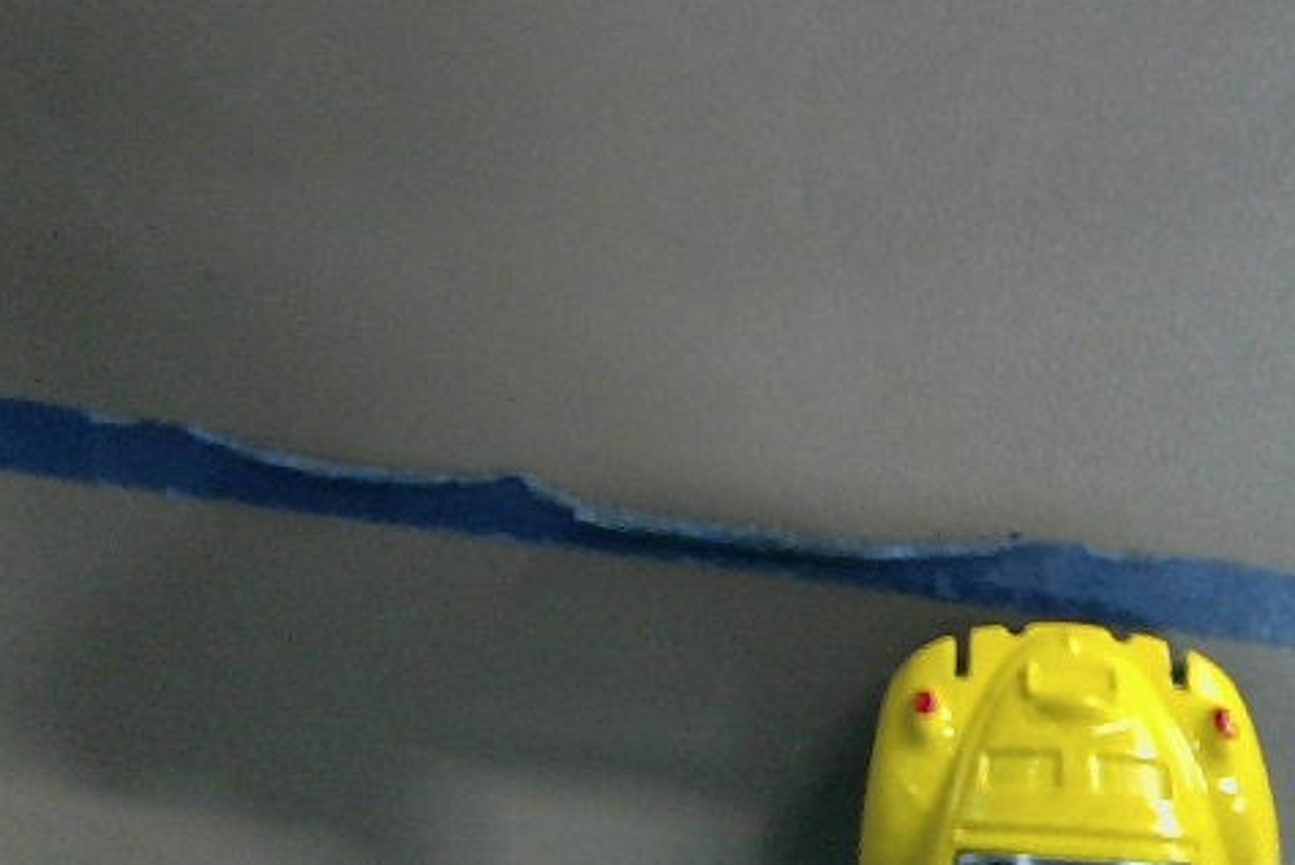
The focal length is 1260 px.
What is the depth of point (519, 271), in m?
0.158
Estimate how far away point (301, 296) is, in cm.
16.2
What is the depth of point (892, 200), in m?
0.152
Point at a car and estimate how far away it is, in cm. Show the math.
Location: (1072, 828)
Endpoints: (865, 806), (1274, 806)
Size in the image = 1274 − 865 = 409 px
True size ≈ 4.5 cm
Depth = focal length × true size / size in the image = 1260 × 4.5 / 409 = 13.9 cm
